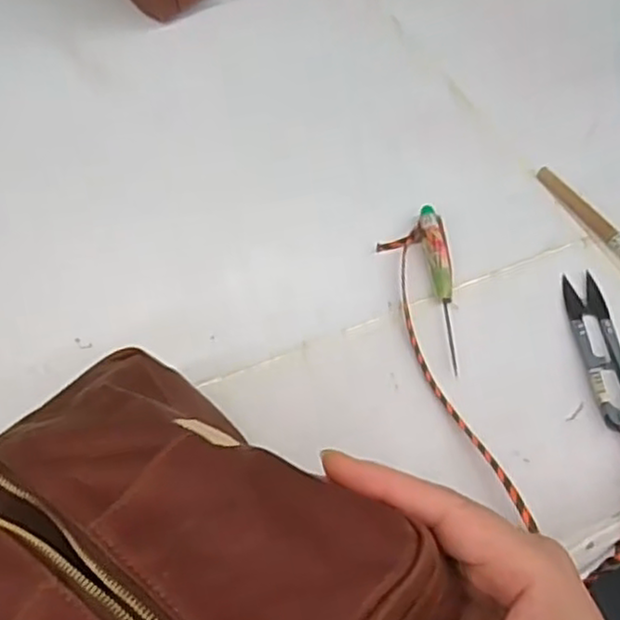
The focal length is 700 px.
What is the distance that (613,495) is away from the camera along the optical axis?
1.067ft

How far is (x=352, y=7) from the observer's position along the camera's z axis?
1.955 ft

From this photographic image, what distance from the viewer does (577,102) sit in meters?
0.52

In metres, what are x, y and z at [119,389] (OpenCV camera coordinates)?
(-0.077, 0.033, 0.287)

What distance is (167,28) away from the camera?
0.58 m

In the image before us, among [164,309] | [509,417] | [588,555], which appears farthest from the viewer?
[164,309]

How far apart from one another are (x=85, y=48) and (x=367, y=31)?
0.732 feet

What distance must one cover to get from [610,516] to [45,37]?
1.782 feet

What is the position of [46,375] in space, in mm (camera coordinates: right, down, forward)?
(-142, 36, 385)

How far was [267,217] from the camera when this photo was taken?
1.478 feet

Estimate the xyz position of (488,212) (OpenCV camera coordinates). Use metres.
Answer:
(0.114, -0.061, 0.446)

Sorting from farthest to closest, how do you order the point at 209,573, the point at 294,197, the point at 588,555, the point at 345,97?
the point at 345,97 → the point at 294,197 → the point at 588,555 → the point at 209,573

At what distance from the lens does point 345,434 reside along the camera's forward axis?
1.171 ft

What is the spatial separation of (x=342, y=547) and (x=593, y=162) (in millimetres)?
359

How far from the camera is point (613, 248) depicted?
16.43 inches

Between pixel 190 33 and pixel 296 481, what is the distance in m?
0.45

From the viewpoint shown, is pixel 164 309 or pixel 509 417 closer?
pixel 509 417

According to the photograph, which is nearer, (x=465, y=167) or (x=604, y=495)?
(x=604, y=495)

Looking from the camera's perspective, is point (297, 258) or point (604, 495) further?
point (297, 258)

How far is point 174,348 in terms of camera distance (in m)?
0.39

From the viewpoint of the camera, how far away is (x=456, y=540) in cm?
23.3

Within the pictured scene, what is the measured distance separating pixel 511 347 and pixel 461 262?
65 millimetres

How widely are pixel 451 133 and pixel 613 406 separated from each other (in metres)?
0.23
